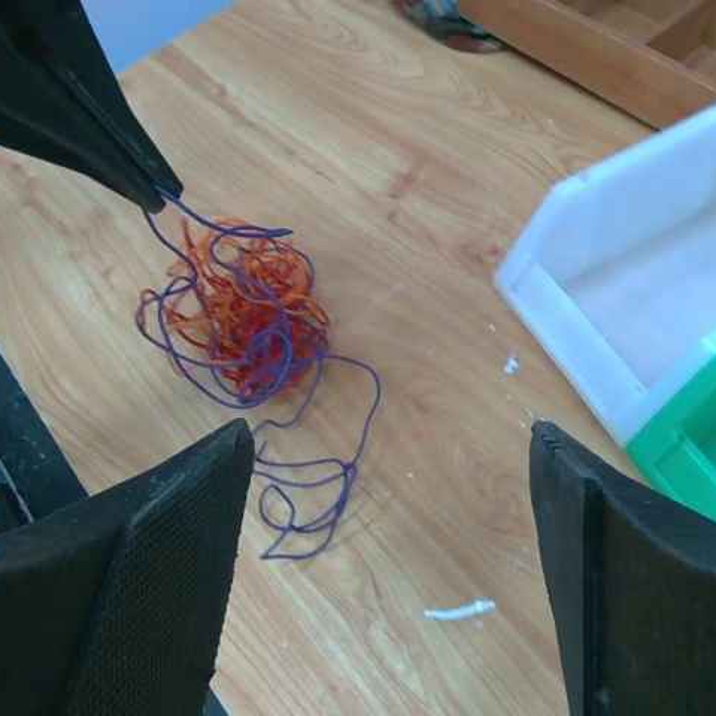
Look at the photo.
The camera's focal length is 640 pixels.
Prompt: To retreat from the wooden divided box at pixel (663,55), should a gripper at the image's centre head left or right in the picture?
Response: left

Prompt: Would the wooden divided box at pixel (663,55) have to move rightward in the picture to reach its centre?
Response: no

